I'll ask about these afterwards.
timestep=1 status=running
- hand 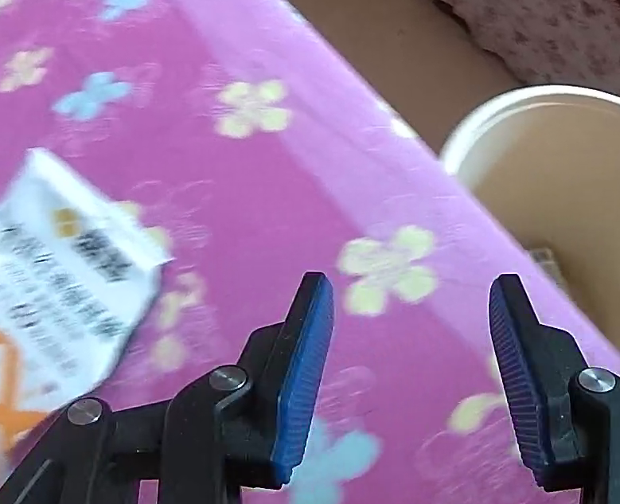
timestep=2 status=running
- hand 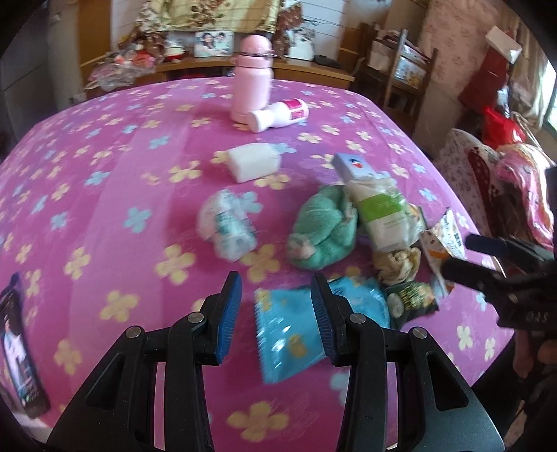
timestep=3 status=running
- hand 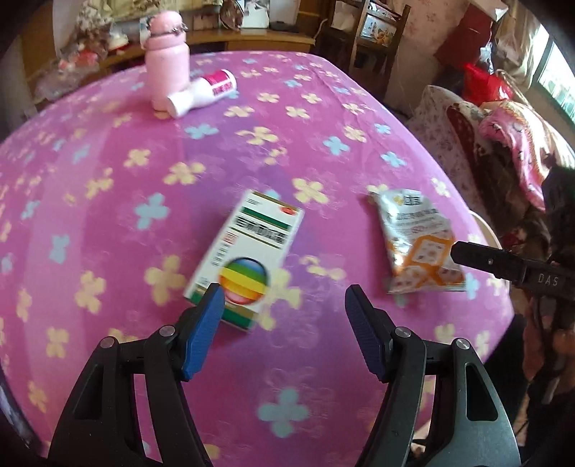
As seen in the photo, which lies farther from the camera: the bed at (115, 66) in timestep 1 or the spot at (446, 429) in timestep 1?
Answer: the bed at (115, 66) in timestep 1
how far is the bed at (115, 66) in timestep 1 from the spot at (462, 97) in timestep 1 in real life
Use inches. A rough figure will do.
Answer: roughly 28 inches
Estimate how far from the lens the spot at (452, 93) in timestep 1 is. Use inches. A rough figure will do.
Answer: roughly 32 inches
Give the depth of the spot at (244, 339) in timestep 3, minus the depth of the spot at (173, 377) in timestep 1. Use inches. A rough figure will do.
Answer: -1 inch
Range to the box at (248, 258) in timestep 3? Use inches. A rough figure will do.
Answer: roughly 6 inches
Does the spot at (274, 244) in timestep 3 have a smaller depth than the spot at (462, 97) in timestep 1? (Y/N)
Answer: Y
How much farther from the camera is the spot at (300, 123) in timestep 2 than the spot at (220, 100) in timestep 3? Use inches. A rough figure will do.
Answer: 3 inches
